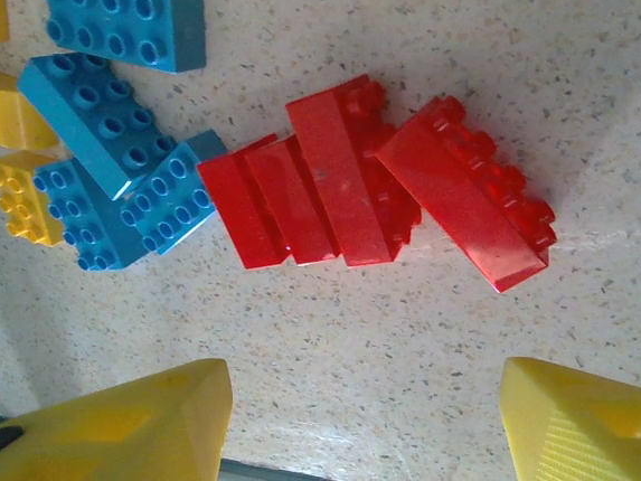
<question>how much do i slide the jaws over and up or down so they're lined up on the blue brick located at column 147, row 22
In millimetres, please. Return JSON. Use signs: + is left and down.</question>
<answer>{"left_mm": 82, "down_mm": -65}</answer>
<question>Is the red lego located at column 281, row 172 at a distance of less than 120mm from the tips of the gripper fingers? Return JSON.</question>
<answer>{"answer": true}</answer>
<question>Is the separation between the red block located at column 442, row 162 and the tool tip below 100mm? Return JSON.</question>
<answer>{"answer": true}</answer>
